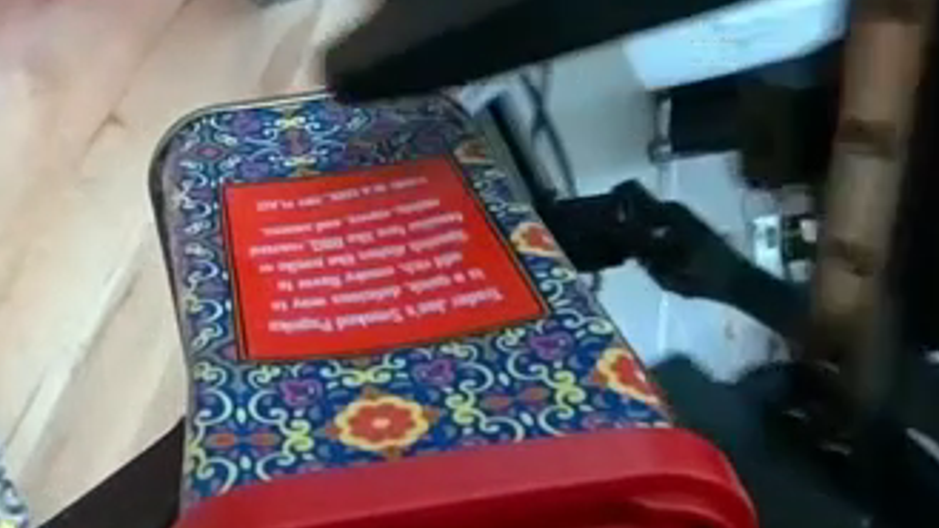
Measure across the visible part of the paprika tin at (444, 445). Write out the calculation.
Actual span: about 4.0 cm
Endpoints: (186, 445), (709, 445)
Span in pixels = 709 - 186 = 523 px
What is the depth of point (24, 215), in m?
0.364
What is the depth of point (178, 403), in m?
0.426
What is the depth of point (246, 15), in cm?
50.7
